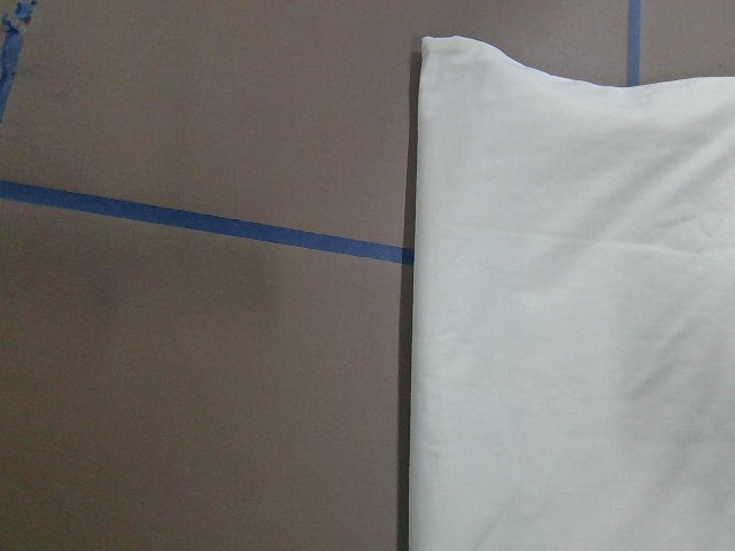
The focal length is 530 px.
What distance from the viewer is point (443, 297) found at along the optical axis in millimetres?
327

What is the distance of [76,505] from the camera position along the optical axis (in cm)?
27.3

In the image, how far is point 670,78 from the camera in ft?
1.275

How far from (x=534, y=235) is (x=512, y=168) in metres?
0.047

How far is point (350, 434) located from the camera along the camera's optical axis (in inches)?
11.98

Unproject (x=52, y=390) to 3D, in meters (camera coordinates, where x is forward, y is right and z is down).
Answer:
(0.280, -0.166, 0.059)

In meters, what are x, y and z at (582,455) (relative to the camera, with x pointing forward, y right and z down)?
(0.323, 0.130, 0.107)

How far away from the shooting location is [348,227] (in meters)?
0.324

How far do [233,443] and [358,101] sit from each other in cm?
21.9

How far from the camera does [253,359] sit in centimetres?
30.1

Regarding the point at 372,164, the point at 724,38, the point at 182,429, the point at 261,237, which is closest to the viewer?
the point at 182,429

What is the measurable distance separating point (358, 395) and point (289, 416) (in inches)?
1.60

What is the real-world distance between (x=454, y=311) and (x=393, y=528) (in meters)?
0.129

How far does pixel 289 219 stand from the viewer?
0.318 meters

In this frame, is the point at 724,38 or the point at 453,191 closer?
the point at 453,191

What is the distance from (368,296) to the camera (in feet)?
1.047

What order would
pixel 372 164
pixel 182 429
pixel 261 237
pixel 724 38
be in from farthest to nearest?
pixel 724 38
pixel 372 164
pixel 261 237
pixel 182 429

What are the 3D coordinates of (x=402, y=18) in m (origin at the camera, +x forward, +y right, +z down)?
(0.354, 0.023, -0.173)

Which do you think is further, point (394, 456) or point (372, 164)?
point (372, 164)

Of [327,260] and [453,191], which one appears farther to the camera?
[453,191]

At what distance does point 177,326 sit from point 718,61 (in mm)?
428

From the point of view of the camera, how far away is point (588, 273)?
347 mm

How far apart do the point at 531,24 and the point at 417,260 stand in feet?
0.628
